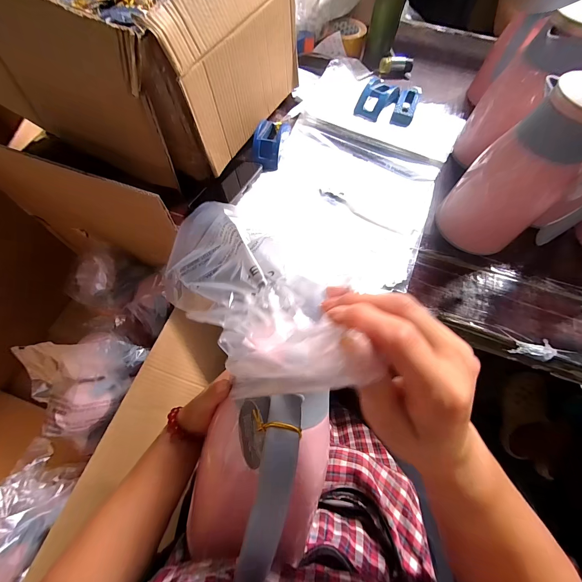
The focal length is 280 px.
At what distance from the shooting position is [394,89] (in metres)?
0.681

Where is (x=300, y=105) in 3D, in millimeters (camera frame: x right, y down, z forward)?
(23, -433, 658)

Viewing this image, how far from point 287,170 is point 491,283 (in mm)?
448

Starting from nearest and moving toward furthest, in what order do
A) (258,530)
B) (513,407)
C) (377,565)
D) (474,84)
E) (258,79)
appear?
(258,530) → (377,565) → (258,79) → (474,84) → (513,407)

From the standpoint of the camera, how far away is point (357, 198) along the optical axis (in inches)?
22.00

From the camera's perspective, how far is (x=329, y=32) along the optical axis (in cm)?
75.7

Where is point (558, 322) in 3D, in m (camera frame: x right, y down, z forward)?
(0.447, 0.053, 0.470)

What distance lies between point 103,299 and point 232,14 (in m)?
0.592

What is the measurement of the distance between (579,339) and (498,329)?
128mm

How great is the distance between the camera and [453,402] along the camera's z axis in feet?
0.442

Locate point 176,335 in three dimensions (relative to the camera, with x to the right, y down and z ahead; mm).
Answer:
(-242, 93, 594)

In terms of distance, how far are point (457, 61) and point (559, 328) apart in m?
0.809

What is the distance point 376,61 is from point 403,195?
1.687 feet

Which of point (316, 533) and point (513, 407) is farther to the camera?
point (513, 407)

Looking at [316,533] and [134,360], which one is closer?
[316,533]

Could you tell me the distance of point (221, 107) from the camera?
1.640 feet

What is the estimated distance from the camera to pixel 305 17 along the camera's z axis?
71.5 centimetres

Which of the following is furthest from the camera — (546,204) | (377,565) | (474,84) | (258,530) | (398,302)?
(474,84)

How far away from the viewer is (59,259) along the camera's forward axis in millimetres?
897

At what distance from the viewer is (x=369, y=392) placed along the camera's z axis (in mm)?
147

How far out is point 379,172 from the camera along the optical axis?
598 mm

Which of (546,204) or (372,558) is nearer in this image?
(372,558)

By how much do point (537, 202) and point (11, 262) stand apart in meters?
1.161
